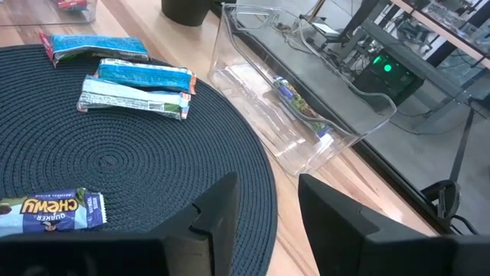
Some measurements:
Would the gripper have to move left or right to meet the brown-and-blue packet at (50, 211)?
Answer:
left
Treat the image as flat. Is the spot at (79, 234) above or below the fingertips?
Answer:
below
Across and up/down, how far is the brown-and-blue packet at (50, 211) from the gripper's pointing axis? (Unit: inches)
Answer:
left by 6.2 in / down by 2.3 in
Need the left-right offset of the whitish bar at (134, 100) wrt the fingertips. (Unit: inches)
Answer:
left by 5.4 in
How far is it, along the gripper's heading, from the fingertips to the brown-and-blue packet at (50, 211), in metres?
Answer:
0.057 m
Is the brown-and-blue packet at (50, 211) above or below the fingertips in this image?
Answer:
below
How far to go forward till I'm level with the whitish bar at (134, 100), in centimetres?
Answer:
18.5 cm
